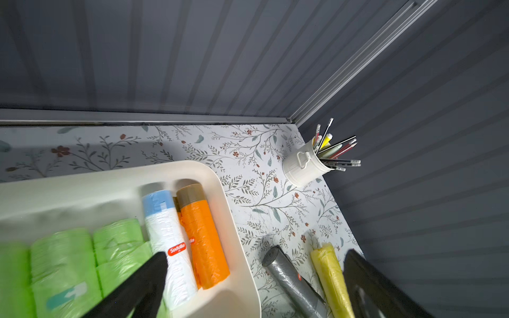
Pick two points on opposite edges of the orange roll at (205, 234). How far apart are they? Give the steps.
Physical size ≈ 4.2 cm
Edge pixels: (189, 239), (216, 231)
Size in pixels = √((216 - 189)² + (239 - 231)²) = 28 px
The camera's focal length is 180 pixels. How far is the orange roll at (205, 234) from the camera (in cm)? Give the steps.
Depth = focal length × physical size / size in pixels = 180 × 4.2 / 28 = 27.0 cm
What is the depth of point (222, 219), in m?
0.296
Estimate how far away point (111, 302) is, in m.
0.063
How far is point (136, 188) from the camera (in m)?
0.276
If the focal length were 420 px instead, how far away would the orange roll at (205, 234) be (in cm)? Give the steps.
Depth = focal length × physical size / size in pixels = 420 × 4.2 / 28 = 63.0 cm
